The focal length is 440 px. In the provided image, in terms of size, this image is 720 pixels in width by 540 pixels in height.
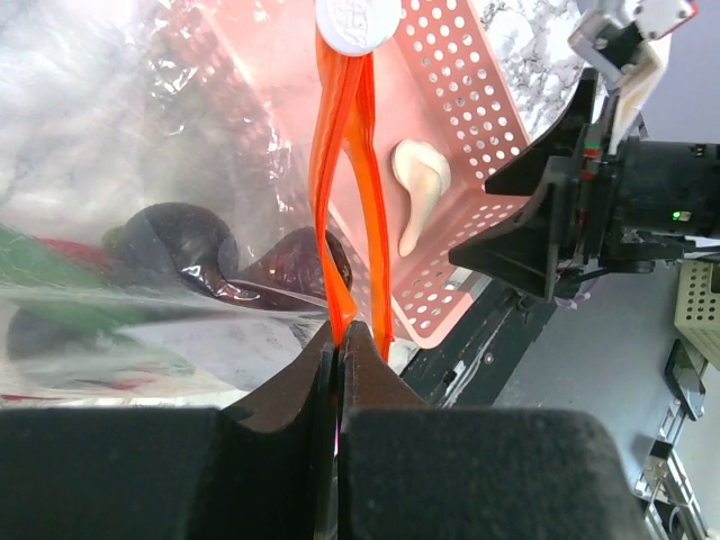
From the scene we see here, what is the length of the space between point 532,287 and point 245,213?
0.211 metres

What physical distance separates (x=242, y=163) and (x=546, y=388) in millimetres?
449

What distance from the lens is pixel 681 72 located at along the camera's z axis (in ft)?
1.978

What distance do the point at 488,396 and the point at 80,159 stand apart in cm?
43.0

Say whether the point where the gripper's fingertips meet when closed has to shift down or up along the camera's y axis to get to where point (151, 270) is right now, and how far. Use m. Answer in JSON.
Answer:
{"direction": "up", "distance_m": 0.022}

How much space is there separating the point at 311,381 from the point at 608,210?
245 millimetres

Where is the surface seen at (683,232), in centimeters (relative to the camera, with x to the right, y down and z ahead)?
(19.3, -2.6, 26.3)

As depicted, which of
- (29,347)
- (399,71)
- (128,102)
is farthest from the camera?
(399,71)

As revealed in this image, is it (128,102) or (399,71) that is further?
(399,71)

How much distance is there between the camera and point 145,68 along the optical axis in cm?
28.4

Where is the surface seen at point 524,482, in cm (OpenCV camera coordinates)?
(1.1, 1.4, 3.0)

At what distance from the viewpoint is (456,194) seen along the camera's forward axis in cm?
44.8

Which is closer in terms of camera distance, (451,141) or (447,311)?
(447,311)

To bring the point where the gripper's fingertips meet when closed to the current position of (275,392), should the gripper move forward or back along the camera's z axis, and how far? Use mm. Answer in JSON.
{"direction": "back", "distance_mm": 64}

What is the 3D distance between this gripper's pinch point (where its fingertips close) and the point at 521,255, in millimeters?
187

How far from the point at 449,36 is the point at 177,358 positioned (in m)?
0.328

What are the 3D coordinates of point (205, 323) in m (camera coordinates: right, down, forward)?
(-0.108, 0.032, 0.299)

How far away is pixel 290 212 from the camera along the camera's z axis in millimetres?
343

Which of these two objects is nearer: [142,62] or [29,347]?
[29,347]

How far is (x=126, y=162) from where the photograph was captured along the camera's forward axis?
0.278 m

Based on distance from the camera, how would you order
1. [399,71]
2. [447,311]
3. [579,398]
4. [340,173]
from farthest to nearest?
[579,398] > [399,71] > [340,173] > [447,311]

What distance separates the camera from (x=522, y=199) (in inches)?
15.86

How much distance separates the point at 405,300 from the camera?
14.71 inches

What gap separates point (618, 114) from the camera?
247 millimetres

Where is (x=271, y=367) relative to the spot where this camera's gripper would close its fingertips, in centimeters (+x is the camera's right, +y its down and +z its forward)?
(-6.3, 5.1, 18.6)

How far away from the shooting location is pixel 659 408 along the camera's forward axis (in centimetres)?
74.7

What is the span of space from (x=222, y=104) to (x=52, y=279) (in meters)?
0.159
